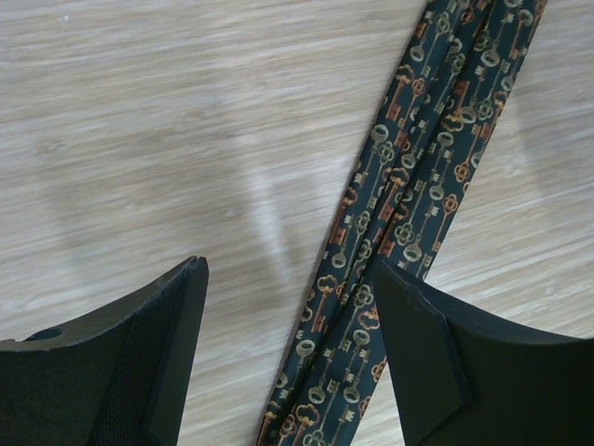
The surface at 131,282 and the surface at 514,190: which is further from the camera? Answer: the surface at 514,190
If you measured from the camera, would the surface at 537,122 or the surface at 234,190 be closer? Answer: the surface at 234,190
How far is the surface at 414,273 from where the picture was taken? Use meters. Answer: around 0.198m
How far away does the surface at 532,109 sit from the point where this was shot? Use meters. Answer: around 0.221m
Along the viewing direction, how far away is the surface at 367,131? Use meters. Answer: around 0.201m
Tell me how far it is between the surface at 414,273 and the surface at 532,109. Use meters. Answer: around 0.129m
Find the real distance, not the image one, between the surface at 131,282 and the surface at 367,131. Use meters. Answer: around 0.146m
